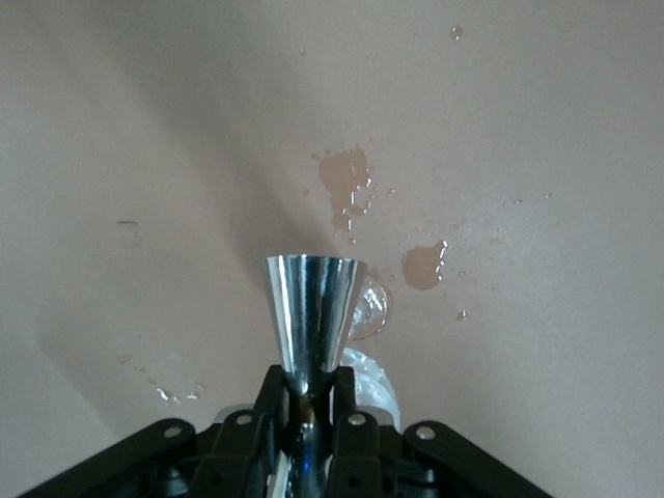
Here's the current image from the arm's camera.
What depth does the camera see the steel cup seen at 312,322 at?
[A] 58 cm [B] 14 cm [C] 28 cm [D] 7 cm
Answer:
B
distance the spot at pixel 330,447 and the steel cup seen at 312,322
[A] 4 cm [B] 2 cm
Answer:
A
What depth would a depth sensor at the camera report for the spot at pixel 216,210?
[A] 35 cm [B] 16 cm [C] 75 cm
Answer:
A
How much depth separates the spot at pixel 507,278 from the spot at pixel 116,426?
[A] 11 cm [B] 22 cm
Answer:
A
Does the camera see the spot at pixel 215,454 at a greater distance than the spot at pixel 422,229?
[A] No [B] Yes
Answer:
A
